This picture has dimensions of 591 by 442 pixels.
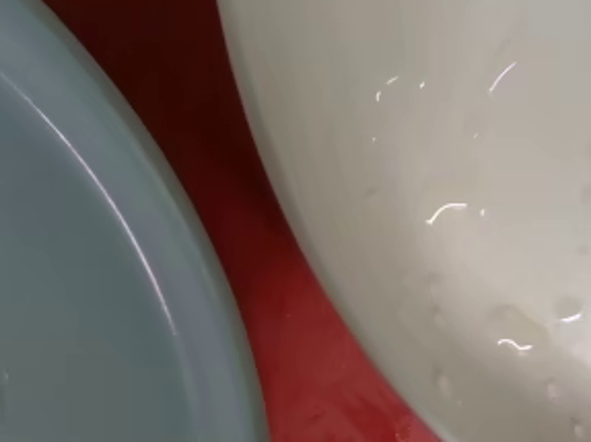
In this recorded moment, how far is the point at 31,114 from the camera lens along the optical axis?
9.6 cm

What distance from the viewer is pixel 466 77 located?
90 mm

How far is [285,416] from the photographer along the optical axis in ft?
0.34

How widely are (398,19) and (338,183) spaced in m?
0.02

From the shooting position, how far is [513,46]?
3.53 inches

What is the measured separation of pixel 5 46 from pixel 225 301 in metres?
0.05

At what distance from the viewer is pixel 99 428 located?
103 millimetres

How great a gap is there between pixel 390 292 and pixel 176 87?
0.04 meters

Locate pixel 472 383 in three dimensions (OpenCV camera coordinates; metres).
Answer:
(0.024, 0.022, 0.091)

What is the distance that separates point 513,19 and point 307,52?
2.7 cm

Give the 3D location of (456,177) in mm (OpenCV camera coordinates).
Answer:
(22, -6, 93)

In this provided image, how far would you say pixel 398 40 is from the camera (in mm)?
89

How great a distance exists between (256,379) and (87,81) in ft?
0.17

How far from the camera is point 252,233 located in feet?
0.33

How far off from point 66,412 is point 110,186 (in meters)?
0.04

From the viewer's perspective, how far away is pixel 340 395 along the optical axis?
0.10 meters

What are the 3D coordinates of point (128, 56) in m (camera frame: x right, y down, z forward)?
(-0.024, -0.023, 0.096)

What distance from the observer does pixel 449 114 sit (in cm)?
9.1
